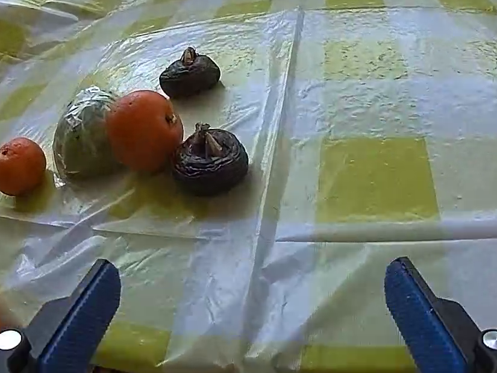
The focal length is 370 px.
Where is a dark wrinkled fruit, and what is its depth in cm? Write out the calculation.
Location: (212, 161)
Opposite edges: (186, 191), (233, 135)
Size in pixels = sqrt((233 - 186)**2 + (191 - 135)**2) = 73 px
True size ~ 3.7 cm
Depth = focal length * true size / size in pixels = 370 * 3.7 / 73 = 18.8 cm
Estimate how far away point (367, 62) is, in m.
0.245
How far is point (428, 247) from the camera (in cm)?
14.2
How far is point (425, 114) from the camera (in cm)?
19.8
